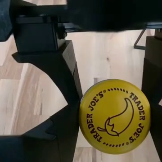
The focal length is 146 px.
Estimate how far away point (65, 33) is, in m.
0.107
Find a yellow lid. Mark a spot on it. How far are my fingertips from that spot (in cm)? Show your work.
Where the fingertips would meet: pixel (114, 106), depth ≈ 10.9 cm
Yellow lid: pixel (114, 116), depth ≈ 9.2 cm
Forward = object depth − fingertip depth = 9.2 − 10.9 = -1.7 cm
Right of the fingertips ≈ -0.2 cm
Down from the fingertips ≈ 0.3 cm
Distance = √(forward² + right² + down²) = √((-1.7)² + (-0.2)² + 0.3²) = 1.7 cm
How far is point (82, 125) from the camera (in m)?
0.092
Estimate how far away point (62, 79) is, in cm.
10.3
